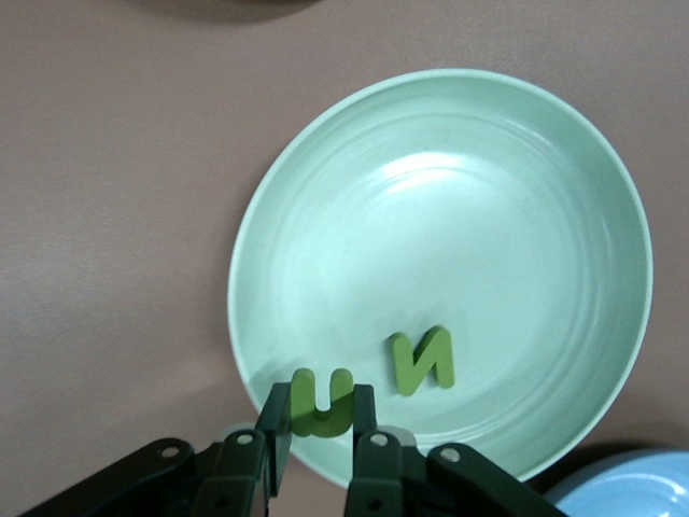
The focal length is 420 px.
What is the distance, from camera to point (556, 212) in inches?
8.05

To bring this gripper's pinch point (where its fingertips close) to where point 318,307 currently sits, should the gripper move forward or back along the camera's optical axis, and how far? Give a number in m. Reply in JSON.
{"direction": "forward", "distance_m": 0.035}

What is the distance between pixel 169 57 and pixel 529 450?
252 mm

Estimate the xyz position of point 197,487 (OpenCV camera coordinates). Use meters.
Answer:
(-0.039, 0.059, 0.108)

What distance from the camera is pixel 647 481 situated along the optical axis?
0.226m

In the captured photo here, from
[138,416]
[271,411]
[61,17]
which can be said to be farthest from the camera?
[138,416]

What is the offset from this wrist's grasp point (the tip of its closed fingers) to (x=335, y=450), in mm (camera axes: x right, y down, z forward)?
(4, 28, 37)

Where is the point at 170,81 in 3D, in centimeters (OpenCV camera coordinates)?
(-7.8, -8.0, 18.2)

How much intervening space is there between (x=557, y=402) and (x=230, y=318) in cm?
16.7

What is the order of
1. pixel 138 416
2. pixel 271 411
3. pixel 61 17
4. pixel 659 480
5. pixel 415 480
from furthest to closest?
1. pixel 659 480
2. pixel 138 416
3. pixel 61 17
4. pixel 271 411
5. pixel 415 480

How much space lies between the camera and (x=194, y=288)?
195mm

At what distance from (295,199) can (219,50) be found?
7.4 centimetres

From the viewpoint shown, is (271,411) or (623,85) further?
(623,85)

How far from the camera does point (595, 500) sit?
226mm

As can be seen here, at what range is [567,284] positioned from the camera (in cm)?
21.2

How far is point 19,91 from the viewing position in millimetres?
174

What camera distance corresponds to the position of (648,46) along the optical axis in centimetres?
21.0

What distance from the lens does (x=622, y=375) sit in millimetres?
199

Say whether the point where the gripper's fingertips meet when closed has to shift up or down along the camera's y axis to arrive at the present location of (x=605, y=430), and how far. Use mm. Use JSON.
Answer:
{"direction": "down", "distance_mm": 34}

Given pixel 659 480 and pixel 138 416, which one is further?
pixel 659 480

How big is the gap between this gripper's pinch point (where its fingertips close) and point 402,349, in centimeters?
5.7

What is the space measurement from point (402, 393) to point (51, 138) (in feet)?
0.647

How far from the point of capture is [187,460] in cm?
11.2

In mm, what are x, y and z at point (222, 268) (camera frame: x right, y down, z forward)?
(-59, 3, 196)

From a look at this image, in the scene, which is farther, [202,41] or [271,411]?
[202,41]

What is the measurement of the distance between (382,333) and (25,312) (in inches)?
6.46
